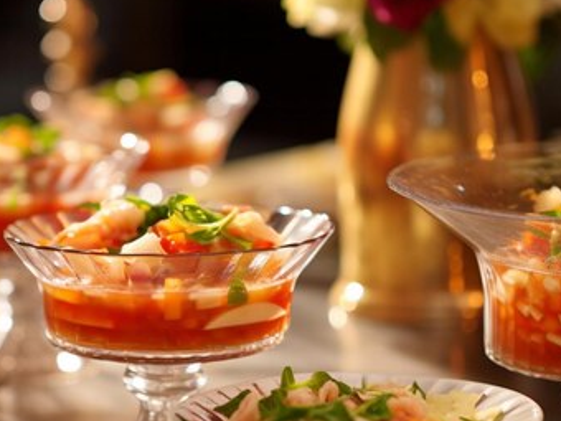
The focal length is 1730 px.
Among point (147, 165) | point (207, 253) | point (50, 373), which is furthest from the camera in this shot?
point (147, 165)

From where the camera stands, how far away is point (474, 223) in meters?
1.80

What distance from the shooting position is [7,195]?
233 cm

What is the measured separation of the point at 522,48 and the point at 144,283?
102 centimetres

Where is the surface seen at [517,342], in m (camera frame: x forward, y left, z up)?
(1.83, -0.25, -0.14)

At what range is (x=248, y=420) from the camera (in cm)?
156

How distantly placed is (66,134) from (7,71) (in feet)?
12.7

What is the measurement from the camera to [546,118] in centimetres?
570

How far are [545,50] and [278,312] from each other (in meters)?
0.97

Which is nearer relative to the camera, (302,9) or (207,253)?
(207,253)

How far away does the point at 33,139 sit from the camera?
248 cm

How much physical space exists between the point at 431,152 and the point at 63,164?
0.56m

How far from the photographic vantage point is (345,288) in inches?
105

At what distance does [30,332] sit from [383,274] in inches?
21.2

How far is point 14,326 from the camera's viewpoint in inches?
95.7

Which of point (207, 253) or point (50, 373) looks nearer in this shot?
point (207, 253)

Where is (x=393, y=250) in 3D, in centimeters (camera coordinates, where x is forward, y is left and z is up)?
(260, -17, -6)

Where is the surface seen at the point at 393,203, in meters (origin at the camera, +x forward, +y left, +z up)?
(2.59, -0.17, 0.01)

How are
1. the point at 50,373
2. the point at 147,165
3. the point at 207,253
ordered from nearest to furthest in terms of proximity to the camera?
the point at 207,253
the point at 50,373
the point at 147,165

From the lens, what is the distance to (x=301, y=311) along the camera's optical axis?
2635mm

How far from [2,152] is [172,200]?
1.85ft

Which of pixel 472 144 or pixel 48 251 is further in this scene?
pixel 472 144

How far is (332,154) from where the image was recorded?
3.68 metres
